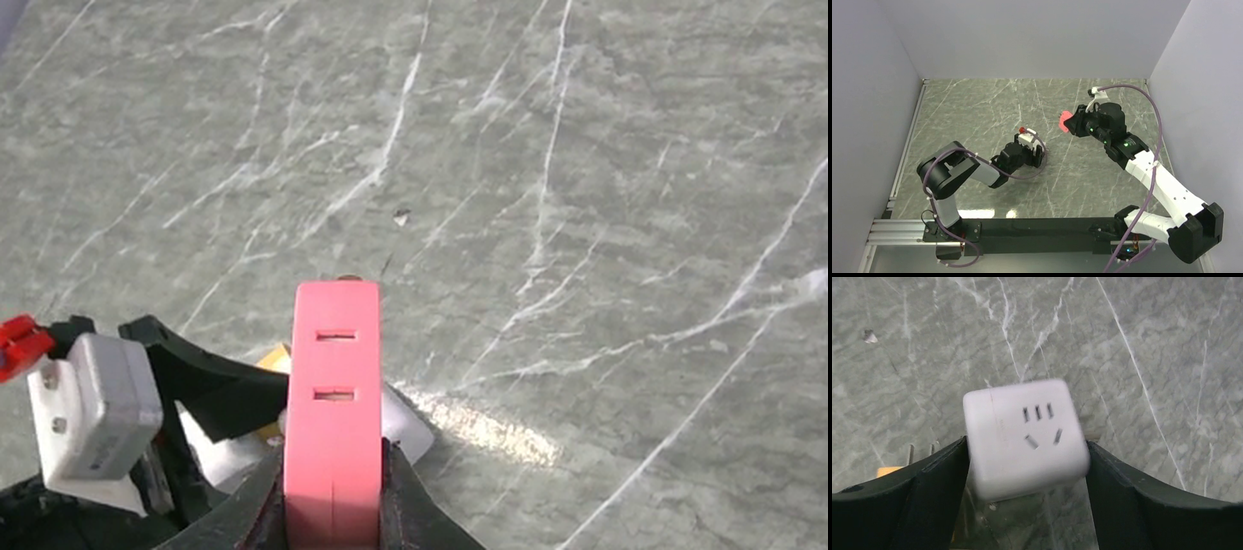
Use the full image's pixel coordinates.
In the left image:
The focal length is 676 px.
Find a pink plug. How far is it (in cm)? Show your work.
Location: (333, 363)
Opposite edges: (286, 440), (382, 440)
Size in the image = 382 - 286 = 96 px
Actual size: about 1.6 cm
Distance = focal length * actual size / size in the image = 676 * 1.6 / 96 = 11.3 cm
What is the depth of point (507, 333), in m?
0.390
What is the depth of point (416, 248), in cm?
42.8
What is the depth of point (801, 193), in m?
0.348
